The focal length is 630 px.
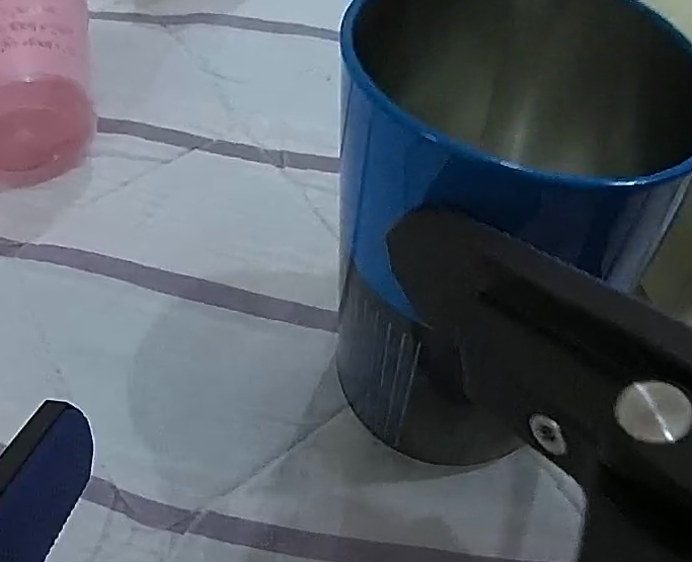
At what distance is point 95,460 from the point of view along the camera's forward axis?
15.9cm

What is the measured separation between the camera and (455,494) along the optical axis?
0.16 metres

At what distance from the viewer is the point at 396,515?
15.5 centimetres

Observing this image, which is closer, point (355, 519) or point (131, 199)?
point (355, 519)

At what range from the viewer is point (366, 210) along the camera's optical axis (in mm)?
101

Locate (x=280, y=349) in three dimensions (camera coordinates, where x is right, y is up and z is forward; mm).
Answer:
(-19, -20, 179)

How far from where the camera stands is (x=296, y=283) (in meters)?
0.19

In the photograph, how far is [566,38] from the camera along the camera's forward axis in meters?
0.11

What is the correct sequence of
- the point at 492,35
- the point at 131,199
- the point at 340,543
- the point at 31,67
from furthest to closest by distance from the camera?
1. the point at 131,199
2. the point at 31,67
3. the point at 340,543
4. the point at 492,35

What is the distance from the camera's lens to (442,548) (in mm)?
151

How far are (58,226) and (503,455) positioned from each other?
160 mm

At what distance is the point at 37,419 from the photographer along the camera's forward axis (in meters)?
0.10

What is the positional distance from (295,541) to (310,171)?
0.12 m

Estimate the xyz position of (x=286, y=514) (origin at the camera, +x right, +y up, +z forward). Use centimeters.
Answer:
(-1.5, -6.1, 15.4)

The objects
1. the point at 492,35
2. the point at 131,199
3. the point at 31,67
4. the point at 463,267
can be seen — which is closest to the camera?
the point at 463,267

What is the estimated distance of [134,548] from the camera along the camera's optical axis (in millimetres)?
147

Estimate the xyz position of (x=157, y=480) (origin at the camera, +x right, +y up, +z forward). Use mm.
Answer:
(-50, -54, 157)

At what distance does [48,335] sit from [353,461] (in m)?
0.10

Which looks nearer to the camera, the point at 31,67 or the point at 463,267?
the point at 463,267

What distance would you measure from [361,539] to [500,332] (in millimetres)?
105

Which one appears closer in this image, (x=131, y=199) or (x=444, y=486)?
(x=444, y=486)

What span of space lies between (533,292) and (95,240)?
0.550 ft
